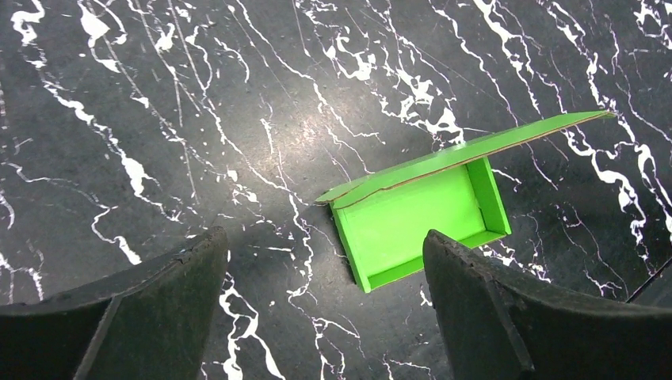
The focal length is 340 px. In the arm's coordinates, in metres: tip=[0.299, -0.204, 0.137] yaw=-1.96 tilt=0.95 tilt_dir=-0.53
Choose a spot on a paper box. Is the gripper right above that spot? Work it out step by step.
Paper box: pixel (416, 218)
Spot straight below the gripper: (296, 224)
Error right in the image ≈ 0.098 m
Error up in the image ≈ 0.006 m
Image right, in the arm's axes = (cos(yaw), sin(yaw)) = (cos(-1.96), sin(-1.96)) = (-0.379, -0.925)
Image up, in the arm's axes = (-sin(yaw), cos(yaw)) = (0.925, -0.379)
Move = error right * image right + error up * image up = 0.098 * (-0.379, -0.925) + 0.006 * (0.925, -0.379) = (-0.032, -0.093) m
New position = tip + move = (0.299, -0.204) + (-0.032, -0.093) = (0.267, -0.297) m
Length of the move = sqrt((-0.032)^2 + (-0.093)^2) = 0.098 m
Lined up (within 0.02 m)? 0.098 >= 0.02, so no
